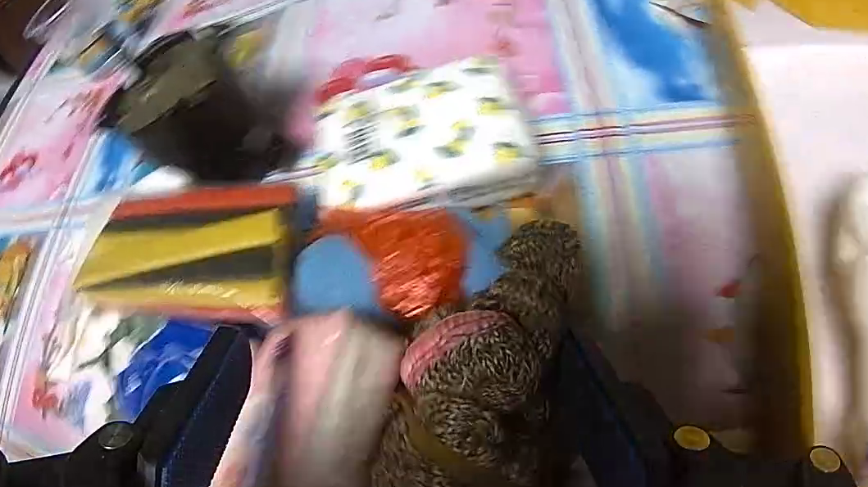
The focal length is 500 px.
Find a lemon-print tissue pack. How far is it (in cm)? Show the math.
Location: (440, 135)
Edges: (319, 173), (524, 118)
Size in the image = √((524 − 319)² + (173 − 118)²) = 212 px
Physical size ≈ 7.3 cm
Depth = focal length × physical size ÷ size in the image = 500 × 7.3 ÷ 212 = 17.2 cm
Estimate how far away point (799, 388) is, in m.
0.082
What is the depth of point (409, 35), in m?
0.243
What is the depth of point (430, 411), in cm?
10.1
